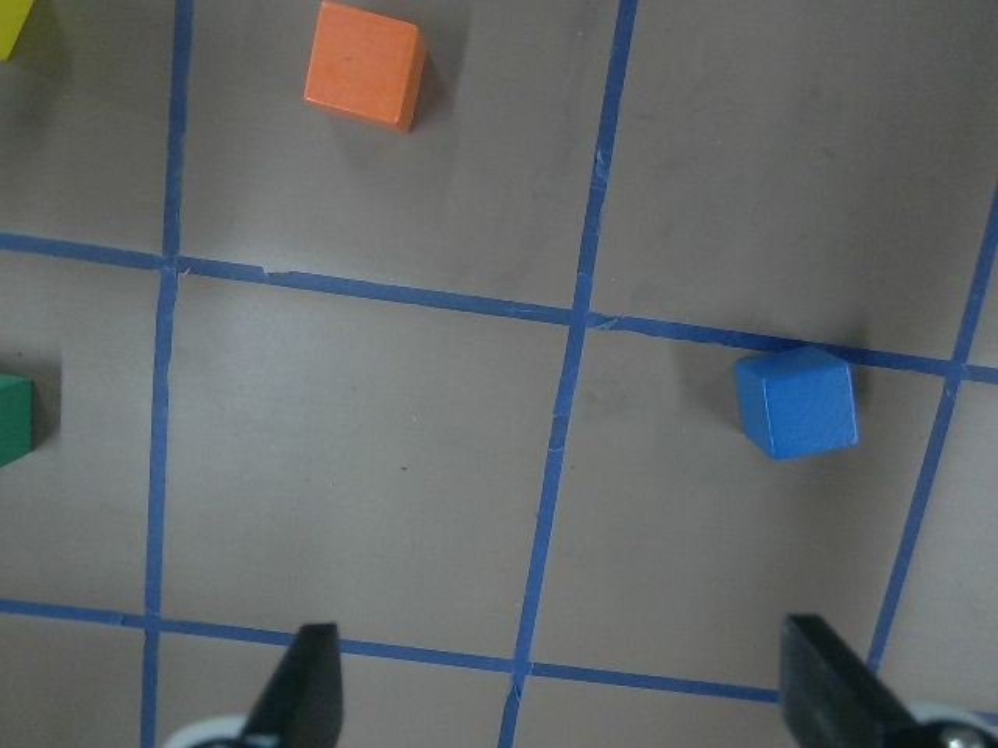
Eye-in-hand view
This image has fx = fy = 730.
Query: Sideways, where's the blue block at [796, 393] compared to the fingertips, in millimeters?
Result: right by 149 mm
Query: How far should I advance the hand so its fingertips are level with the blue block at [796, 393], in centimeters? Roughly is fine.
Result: 24 cm
